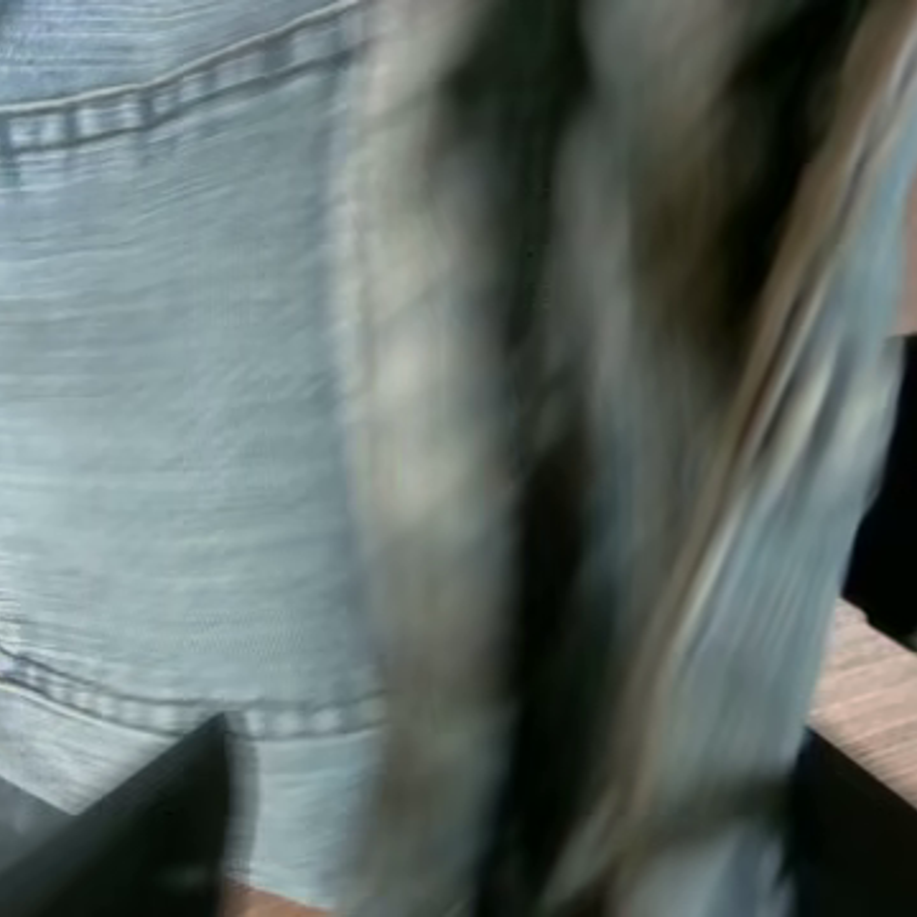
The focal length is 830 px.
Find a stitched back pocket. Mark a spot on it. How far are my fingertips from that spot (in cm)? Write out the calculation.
Where the fingertips would meet: at (503, 752), depth ≈ 9.5 cm
Stitched back pocket: at (110, 380), depth ≈ 19.8 cm
Forward = object depth − fingertip depth = 19.8 − 9.5 = 10.3 cm
Right of the fingertips ≈ -9.5 cm
Down from the fingertips ≈ -5.3 cm
Straight-line distance = √(forward² + right² + down²) = √(10.3² + (-9.5)² + (-5.3)²) = 15.0 cm
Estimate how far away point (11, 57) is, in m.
0.178
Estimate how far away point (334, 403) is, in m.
0.213
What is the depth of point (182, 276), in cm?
19.8
